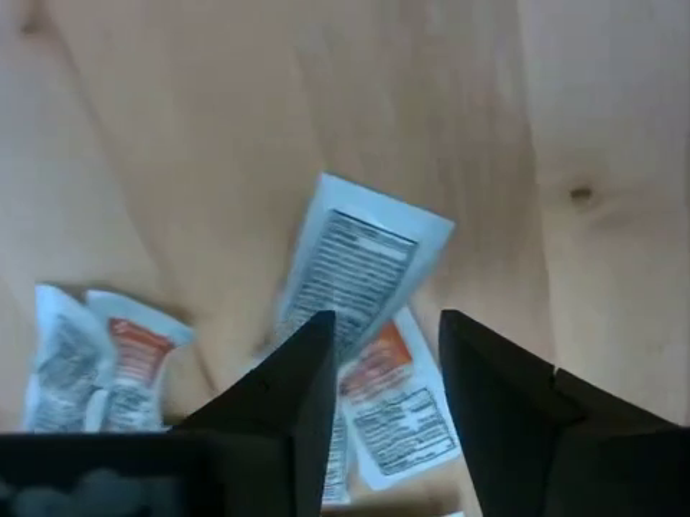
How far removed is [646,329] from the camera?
0.117m

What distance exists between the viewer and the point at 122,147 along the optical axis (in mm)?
104

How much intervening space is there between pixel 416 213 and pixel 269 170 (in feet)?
0.113

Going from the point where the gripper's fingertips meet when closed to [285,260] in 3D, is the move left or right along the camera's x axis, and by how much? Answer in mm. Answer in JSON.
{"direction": "left", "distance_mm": 27}

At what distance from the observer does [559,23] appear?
8.8 cm

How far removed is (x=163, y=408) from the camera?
137 mm

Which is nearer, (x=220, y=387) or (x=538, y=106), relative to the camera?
(x=538, y=106)

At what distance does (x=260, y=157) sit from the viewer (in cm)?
10.3

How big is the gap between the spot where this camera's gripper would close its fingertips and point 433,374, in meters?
0.024

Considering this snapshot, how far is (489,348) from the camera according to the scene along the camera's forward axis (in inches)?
3.35

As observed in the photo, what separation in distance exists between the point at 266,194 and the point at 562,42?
0.224 ft

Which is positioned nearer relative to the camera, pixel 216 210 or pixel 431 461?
pixel 216 210

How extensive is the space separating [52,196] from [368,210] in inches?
2.92

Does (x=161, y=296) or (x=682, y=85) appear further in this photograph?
(x=161, y=296)

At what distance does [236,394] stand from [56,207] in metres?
0.075

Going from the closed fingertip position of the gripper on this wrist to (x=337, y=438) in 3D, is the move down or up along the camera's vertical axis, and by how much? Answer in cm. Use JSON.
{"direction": "down", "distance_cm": 3.4}

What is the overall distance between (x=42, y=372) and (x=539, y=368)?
0.130 metres

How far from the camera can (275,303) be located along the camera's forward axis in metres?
0.120

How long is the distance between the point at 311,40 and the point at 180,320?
0.251 feet

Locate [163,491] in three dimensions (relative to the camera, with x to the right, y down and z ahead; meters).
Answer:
(-0.014, 0.017, 0.035)

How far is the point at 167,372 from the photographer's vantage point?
0.131 metres

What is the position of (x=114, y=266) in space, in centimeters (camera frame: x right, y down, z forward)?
(-5.8, 0.2, 11.8)

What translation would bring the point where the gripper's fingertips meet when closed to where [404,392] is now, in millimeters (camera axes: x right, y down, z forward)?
(4, 19, 20)

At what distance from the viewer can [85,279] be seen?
120 mm

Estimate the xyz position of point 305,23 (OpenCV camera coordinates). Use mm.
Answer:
(-8, -46, 91)
